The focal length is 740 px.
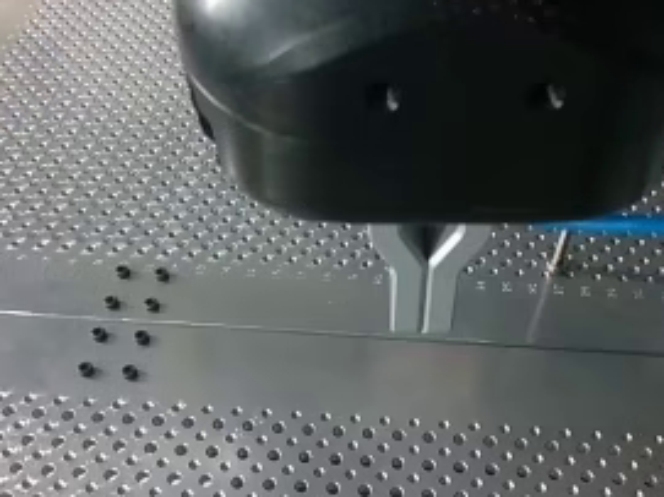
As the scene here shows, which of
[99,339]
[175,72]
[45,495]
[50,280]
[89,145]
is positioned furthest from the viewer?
[175,72]

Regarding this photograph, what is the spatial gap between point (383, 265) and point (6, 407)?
286mm

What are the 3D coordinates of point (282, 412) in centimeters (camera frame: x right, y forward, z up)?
(-3.3, 49.8, -11.1)

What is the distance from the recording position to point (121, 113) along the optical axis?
0.722 m

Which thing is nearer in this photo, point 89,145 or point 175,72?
point 89,145

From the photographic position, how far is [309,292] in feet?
1.867

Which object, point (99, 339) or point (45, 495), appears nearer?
point (45, 495)

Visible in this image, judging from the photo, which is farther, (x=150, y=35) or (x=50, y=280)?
(x=150, y=35)

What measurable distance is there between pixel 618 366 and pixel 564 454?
0.281 ft

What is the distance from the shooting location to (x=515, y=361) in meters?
0.523

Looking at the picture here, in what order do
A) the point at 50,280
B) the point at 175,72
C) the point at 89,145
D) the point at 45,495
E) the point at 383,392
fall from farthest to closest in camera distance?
the point at 175,72 → the point at 89,145 → the point at 50,280 → the point at 383,392 → the point at 45,495

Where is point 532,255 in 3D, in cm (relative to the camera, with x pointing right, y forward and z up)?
(16.1, 59.1, -0.6)

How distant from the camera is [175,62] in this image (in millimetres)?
778

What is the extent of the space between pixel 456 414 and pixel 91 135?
0.426 metres

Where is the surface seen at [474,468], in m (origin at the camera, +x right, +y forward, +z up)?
(0.091, 0.467, -0.141)

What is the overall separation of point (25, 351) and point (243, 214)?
19.8cm

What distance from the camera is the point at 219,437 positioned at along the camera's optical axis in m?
0.486

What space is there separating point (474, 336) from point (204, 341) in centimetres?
19.6

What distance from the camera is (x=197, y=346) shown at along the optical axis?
0.537 meters

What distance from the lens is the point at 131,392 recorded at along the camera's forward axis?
51.2cm

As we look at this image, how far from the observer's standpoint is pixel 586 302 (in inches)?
21.95

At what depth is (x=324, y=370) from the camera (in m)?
0.520

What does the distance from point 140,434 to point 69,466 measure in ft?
0.152
